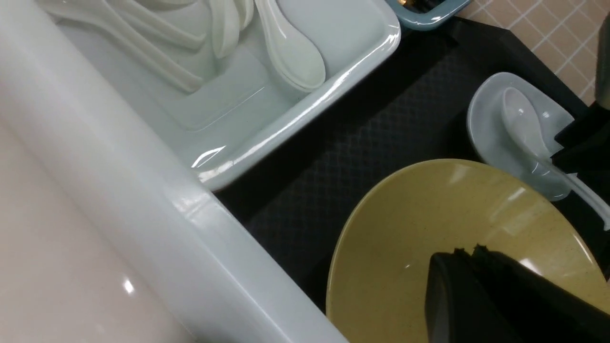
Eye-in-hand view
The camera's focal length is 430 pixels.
Quick one: the spot at pixel x=172, y=143 nearer the lens than the spot at pixel x=314, y=318? Return JSON.

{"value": false}

how far away is the spot at pixel x=43, y=109 from the camera in this shot
(Unit: millimeters) Return JSON.

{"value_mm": 222}

Is it the spot at pixel x=237, y=62 or the spot at pixel x=591, y=20 that's farther from the camera? Return JSON.

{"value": "spot at pixel x=591, y=20"}

The spot at pixel x=549, y=303 or the spot at pixel x=106, y=178, which one's closer? Return JSON.

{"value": "spot at pixel x=549, y=303"}

